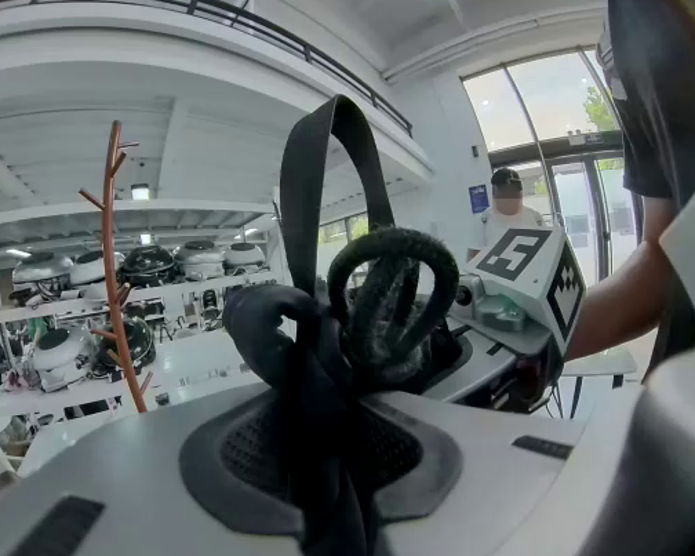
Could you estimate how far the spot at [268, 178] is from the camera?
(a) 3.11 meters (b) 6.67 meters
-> (a)
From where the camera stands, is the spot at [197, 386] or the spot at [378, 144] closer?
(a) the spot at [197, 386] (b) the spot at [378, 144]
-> (a)
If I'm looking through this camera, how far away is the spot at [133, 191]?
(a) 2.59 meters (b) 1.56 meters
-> (b)
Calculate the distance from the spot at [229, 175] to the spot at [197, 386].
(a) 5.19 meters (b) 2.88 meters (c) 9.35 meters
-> (b)
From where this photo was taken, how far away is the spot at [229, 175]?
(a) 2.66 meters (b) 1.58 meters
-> (a)
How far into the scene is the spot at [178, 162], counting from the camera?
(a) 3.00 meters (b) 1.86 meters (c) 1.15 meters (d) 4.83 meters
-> (b)
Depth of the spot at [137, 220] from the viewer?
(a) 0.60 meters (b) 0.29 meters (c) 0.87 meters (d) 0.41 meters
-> (c)
